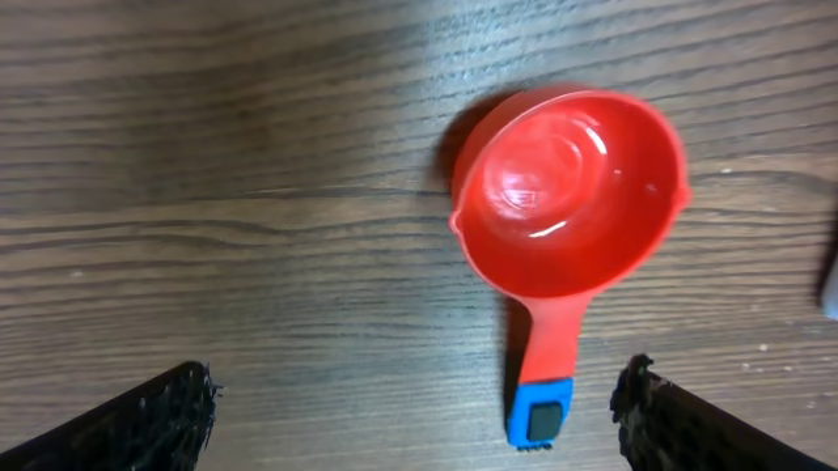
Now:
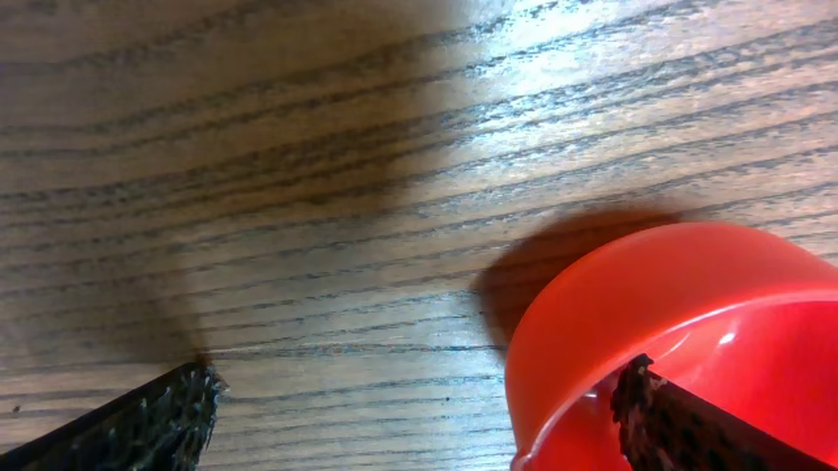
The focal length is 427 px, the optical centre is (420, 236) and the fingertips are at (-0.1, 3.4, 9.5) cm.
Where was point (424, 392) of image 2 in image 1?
[402, 228]
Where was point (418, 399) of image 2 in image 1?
[398, 234]
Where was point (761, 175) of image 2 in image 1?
[612, 70]
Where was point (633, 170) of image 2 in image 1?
[529, 64]
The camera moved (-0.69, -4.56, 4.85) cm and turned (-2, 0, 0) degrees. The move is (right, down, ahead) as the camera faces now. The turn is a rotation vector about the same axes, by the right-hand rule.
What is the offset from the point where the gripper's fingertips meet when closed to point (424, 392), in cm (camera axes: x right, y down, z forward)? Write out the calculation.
In image 1: (402, 228)
Lens distortion: small
Without the rotation = (402, 228) rotated by (2, 0, 0) degrees = (402, 213)
Parallax in y = 213 − 392 = -179 px
Pixels from centre = 213 − 236 = -23 px
Depth = (focal length × move down − pixels from centre × move ahead) ÷ parallax = (427 × (-4.56) − (-23) × 4.85) ÷ (-179) = (-1947.12 − (-111.55)) ÷ (-179) = -1835.57 ÷ (-179) = 10.3 cm
Right of the camera = (x − centre x) × depth ÷ focal length = (424 − 420) × 10.3 ÷ 427 = 0.1 cm
Down from the camera = (y − centre y) × depth ÷ focal length = (392 − 236) × 10.3 ÷ 427 = 3.8 cm
From the fingertips = (right, down, depth) − fingertips = (0.1, 3.8, 10.3) − (-0.1, 3.4, 9.5) = (0.2, 0.4, 0.8) cm
Between the fingers? maybe
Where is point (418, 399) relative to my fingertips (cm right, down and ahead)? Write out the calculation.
In image 1: (398, 234)
Lens distortion: small
Without the rotation = (398, 234) rotated by (2, 0, 0) degrees = (398, 219)
Parallax in y = 219 − 399 = -180 px
Pixels from centre = 219 − 236 = -17 px
Depth = (focal length × move down − pixels from centre × move ahead) ÷ parallax = (427 × (-4.56) − (-17) × 4.85) ÷ (-180) = (-1947.12 − (-82.45)) ÷ (-180) = -1864.67 ÷ (-180) = 10.4 cm
Right of the camera = (x − centre x) × depth ÷ focal length = (418 − 420) × 10.4 ÷ 427 = 0.0 cm
Down from the camera = (y − centre y) × depth ÷ focal length = (399 − 236) × 10.4 ÷ 427 = 4.0 cm
From the fingertips = (right, down, depth) − fingertips = (0.0, 4.0, 10.4) − (-0.1, 3.4, 9.5) = (0.1, 0.6, 0.9) cm
Between the fingers? maybe
